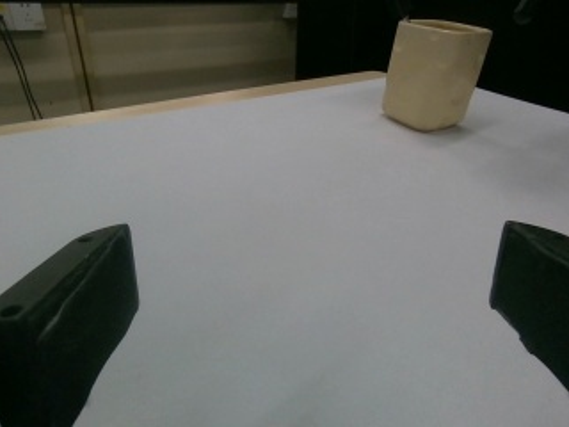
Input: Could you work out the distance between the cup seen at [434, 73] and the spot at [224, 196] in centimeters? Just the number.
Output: 27.0
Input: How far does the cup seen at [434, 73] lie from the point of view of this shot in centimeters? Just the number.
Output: 41.2
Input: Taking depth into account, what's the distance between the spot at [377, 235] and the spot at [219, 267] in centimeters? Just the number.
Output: 11.5
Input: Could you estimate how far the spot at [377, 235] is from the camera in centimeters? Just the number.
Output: 27.5
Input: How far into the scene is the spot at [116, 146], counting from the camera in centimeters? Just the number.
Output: 36.0
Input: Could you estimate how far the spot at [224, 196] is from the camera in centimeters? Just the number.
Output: 30.1
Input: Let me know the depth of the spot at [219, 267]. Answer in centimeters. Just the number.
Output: 23.4
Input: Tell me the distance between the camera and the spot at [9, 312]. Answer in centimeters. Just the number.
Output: 5.9
